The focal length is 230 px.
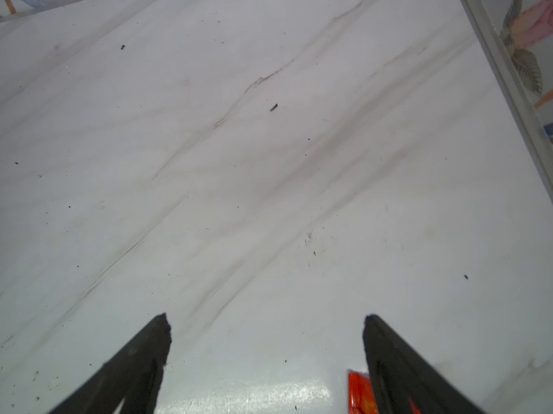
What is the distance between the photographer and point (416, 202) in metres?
0.278

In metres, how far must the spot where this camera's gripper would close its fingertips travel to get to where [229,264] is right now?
0.185

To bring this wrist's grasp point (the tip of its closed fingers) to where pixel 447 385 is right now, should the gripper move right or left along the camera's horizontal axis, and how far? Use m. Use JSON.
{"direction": "right", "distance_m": 0.049}

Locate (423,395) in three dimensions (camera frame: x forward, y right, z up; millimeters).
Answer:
(66, 39, -47)

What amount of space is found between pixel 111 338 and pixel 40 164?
0.810 feet

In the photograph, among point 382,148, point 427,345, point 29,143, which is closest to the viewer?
point 427,345

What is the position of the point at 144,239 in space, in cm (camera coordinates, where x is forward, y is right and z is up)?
(28.3, -16.5, -3.8)

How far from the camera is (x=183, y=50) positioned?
1.082 feet

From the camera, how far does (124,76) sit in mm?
327

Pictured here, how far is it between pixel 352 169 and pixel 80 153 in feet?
1.206

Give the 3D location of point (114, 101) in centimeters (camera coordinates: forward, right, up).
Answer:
(32.0, -23.6, 14.3)

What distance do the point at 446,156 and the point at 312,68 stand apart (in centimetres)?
19.9

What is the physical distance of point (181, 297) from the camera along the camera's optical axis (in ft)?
0.884

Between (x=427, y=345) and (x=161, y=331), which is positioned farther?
(x=427, y=345)

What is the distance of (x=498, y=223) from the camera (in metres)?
0.271

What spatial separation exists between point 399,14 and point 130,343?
0.446m

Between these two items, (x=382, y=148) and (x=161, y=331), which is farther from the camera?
(x=382, y=148)

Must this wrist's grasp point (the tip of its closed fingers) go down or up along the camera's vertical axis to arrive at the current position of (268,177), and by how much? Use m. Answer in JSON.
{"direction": "up", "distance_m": 0.082}

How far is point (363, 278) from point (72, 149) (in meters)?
0.413

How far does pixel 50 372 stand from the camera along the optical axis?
0.854 feet

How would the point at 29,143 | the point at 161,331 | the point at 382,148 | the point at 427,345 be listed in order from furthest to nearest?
1. the point at 29,143
2. the point at 382,148
3. the point at 427,345
4. the point at 161,331

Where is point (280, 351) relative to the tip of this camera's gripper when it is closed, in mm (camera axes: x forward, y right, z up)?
(158, 7, -97)

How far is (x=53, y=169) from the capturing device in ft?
1.000

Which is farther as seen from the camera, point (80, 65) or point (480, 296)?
point (80, 65)

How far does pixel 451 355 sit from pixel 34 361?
1.511ft

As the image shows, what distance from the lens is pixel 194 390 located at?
25.2cm

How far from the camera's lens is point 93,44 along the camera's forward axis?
340mm
